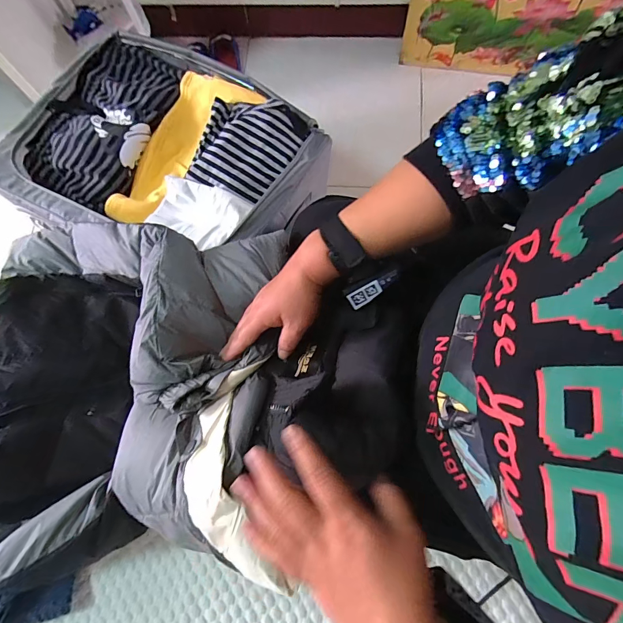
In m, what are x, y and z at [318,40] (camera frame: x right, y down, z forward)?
(0.024, -0.941, 1.268)

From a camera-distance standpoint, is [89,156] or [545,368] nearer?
[545,368]

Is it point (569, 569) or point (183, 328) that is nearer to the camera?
point (569, 569)

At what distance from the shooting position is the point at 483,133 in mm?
286

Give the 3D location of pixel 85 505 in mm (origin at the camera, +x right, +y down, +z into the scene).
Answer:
(-261, 224, 419)

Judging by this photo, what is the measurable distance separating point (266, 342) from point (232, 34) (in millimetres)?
1316

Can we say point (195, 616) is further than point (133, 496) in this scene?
Yes

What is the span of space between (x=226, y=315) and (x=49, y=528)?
0.305 m

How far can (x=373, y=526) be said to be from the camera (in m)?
0.273

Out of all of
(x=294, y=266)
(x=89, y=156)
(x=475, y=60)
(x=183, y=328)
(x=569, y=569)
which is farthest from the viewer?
(x=475, y=60)

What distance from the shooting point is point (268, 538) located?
0.957 ft

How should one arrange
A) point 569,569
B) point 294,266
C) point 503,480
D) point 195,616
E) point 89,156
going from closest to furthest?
point 569,569, point 503,480, point 294,266, point 195,616, point 89,156

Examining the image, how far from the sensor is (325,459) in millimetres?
287

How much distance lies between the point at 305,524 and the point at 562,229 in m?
0.271

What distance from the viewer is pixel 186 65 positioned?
801 millimetres

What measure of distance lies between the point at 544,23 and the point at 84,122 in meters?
1.256

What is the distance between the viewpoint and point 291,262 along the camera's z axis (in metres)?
0.410

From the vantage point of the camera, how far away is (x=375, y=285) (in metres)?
0.405

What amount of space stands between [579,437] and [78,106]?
99.5 cm

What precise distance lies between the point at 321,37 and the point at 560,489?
4.934 ft

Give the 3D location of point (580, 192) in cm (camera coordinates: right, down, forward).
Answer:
(16.8, -7.4, 22.7)

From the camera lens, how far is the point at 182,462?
37.5 cm

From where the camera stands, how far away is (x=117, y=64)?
0.808 meters
